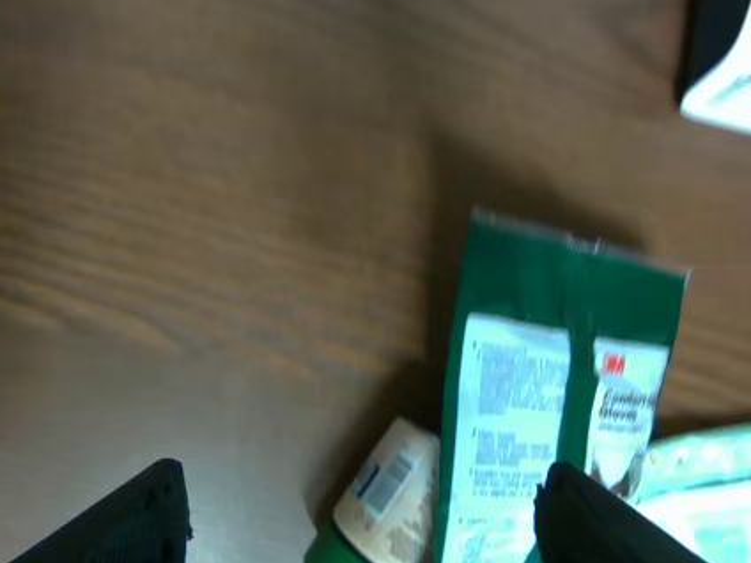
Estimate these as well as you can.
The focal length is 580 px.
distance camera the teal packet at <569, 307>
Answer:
25.6 cm
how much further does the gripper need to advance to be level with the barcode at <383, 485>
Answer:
12.0 cm
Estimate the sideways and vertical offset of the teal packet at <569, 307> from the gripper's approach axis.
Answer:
9.4 cm to the right, then 4.7 cm down
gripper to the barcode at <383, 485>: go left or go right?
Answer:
right
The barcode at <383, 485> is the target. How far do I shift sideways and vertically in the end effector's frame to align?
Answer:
1.2 cm to the right, then 11.8 cm down
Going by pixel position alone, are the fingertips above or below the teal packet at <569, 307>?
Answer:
below
